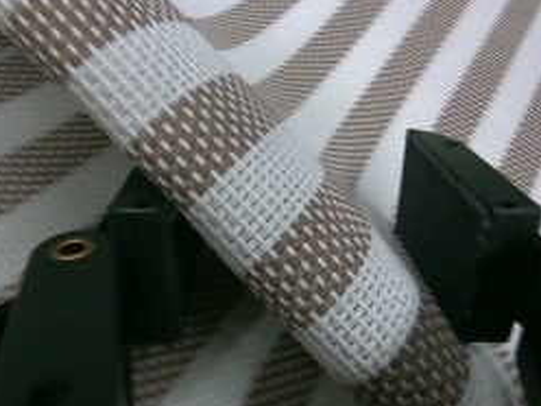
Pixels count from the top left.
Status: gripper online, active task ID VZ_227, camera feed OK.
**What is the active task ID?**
The active task ID is VZ_227.

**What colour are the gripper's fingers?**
Black.

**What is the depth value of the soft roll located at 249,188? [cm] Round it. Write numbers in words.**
Seven centimetres.

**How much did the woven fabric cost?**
Can't tell from the photo.

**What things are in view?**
Striped woven fabric and two gripper fingers.

